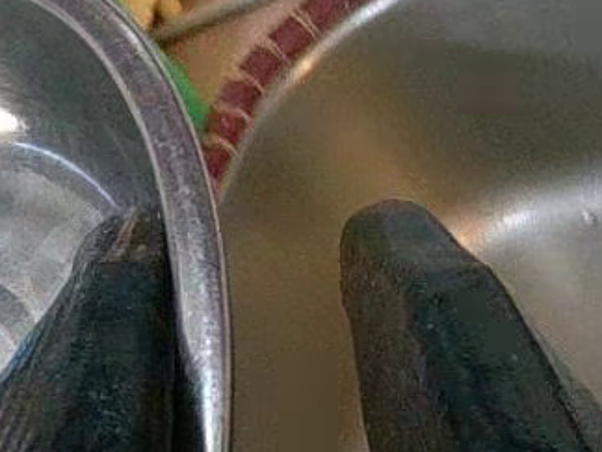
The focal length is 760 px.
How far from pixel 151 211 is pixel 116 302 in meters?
0.019

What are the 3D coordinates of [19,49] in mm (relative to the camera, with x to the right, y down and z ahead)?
(-50, -31, 126)

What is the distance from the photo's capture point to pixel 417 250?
0.083 metres

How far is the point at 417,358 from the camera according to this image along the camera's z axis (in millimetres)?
70

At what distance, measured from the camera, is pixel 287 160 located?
1.069 ft

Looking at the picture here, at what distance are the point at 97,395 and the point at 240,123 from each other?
0.262 m

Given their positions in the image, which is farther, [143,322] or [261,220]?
[261,220]

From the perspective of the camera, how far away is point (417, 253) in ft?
0.270

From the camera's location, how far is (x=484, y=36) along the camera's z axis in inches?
12.34

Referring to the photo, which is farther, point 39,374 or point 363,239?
point 363,239

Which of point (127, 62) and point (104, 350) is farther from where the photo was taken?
point (127, 62)

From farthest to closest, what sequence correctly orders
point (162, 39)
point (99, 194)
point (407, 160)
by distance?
point (162, 39), point (407, 160), point (99, 194)

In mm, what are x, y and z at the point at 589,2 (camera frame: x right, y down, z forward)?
(108, -84, 289)

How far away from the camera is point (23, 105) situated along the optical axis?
0.455 ft

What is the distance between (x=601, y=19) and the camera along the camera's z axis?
0.963 ft

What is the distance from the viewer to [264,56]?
13.31 inches

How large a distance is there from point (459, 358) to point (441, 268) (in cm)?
1.3

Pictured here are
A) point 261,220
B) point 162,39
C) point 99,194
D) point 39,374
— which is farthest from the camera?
point 162,39

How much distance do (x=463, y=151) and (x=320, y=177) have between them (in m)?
0.070

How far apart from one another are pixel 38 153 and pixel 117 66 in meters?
0.053

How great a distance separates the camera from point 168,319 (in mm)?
76

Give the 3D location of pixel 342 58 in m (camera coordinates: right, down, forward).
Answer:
(0.018, -0.073, 0.327)
